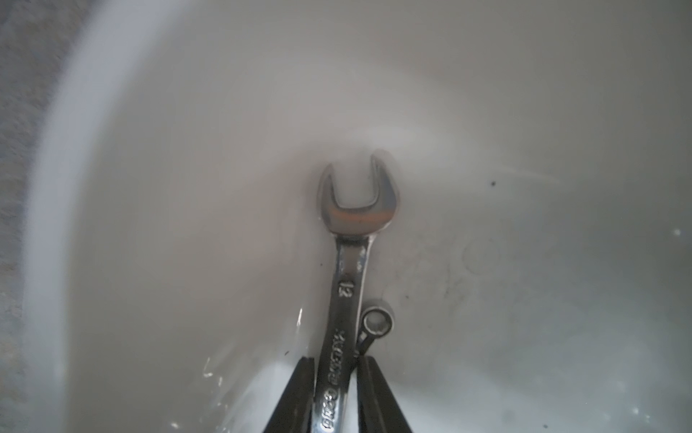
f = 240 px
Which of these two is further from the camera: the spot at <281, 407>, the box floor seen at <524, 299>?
box floor seen at <524, 299>
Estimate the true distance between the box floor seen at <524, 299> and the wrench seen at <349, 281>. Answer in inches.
2.6
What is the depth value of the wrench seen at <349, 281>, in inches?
3.5
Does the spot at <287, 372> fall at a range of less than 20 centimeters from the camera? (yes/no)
yes
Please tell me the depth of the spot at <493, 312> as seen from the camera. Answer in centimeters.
9.2
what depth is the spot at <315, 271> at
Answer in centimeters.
9.8
